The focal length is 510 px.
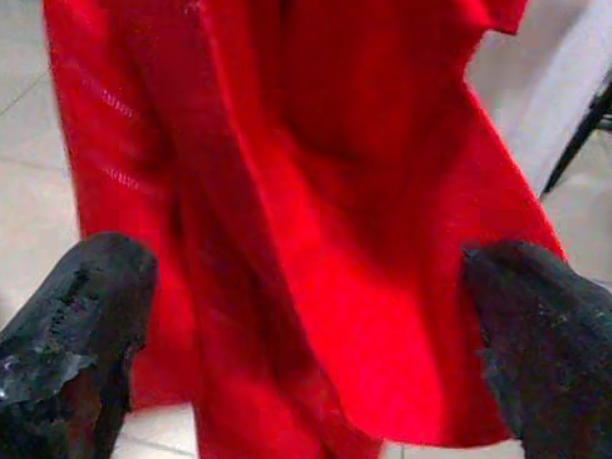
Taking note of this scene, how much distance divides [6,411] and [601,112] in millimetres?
1090

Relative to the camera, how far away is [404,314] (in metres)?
0.12

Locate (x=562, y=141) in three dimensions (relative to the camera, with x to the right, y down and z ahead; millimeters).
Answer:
(469, -162, 943)

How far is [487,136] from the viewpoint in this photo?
99 millimetres

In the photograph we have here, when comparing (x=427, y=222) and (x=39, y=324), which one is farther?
(x=427, y=222)

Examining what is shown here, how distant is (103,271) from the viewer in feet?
0.24

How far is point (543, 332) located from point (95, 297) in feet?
0.21

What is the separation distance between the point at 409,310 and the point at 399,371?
0.045 feet

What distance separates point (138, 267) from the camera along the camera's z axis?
0.08m

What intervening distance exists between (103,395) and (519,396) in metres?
0.06

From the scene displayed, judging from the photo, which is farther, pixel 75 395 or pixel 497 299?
pixel 497 299

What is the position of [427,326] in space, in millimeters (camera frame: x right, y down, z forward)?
(26, 21, 111)

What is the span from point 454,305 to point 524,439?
3.1 centimetres

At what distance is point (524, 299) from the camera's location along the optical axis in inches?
3.18

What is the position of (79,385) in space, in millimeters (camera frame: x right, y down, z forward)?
(-28, 20, 62)

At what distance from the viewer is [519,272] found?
0.09 meters

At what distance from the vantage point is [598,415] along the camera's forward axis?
0.06 metres

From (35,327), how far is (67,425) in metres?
0.01

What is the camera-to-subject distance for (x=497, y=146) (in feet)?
0.32

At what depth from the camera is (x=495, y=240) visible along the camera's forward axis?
9.9cm
